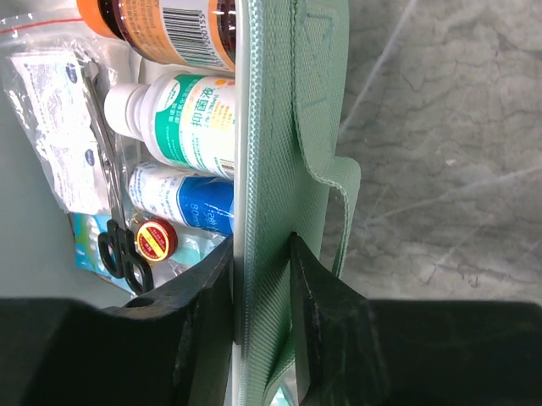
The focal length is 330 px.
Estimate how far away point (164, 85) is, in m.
0.144
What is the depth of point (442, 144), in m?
0.142
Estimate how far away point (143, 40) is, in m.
0.135
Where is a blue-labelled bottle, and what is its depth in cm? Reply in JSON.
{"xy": [183, 198], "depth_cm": 17.3}
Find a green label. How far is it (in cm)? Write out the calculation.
Pixel: (168, 130)
Opposite edges: (168, 158), (183, 75)
Size in pixels = √((183 - 168)² + (158 - 75)²) = 84 px
Physical size ≈ 3.7 cm
Depth = focal length × physical size / size in pixels = 330 × 3.7 / 84 = 14.5 cm
